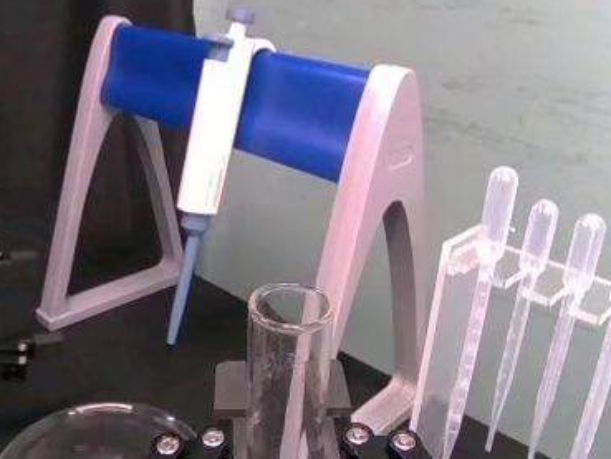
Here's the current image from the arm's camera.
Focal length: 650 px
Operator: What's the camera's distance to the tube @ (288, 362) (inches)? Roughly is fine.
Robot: Looks like 6 inches.
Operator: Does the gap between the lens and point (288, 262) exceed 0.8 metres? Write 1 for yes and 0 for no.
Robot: 1
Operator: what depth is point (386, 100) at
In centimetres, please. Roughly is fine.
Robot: Point (386, 100) sits about 37 centimetres away.
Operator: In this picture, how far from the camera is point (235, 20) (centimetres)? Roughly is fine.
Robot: 41 centimetres or so.
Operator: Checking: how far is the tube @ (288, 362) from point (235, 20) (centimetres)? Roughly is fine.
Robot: Best guess: 32 centimetres.
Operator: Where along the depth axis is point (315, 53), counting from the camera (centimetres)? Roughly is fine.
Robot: About 88 centimetres.
